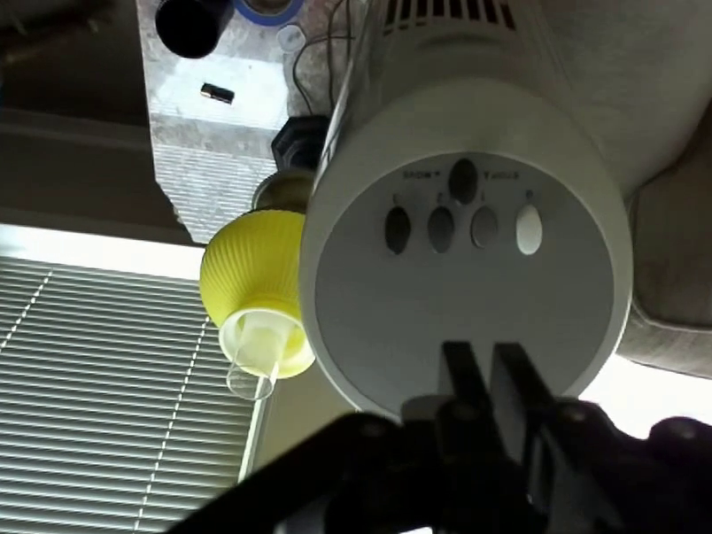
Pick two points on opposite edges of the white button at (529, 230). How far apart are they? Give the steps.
Physical size ~ 2.0 cm
Opposite edges: (529, 204), (529, 254)
Size in the image = 254 - 204 = 50 px
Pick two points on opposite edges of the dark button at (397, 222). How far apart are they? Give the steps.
Physical size ~ 1.9 cm
Opposite edges: (397, 206), (397, 253)
Size in the image = 253 - 206 = 47 px
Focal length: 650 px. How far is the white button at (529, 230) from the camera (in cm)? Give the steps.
Distance = focal length * physical size / size in the image = 650 * 2.0 / 50 = 26.0 cm
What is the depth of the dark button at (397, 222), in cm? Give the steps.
Distance = focal length * physical size / size in the image = 650 * 1.9 / 47 = 26.3 cm
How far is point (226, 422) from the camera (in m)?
1.04
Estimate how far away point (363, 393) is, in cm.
30.8
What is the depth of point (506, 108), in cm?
25.1
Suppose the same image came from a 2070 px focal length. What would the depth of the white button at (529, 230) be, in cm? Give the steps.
Distance = focal length * physical size / size in the image = 2070 * 2.0 / 50 = 82.8 cm
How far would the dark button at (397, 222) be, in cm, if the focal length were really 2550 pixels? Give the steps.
Distance = focal length * physical size / size in the image = 2550 * 1.9 / 47 = 103.1 cm
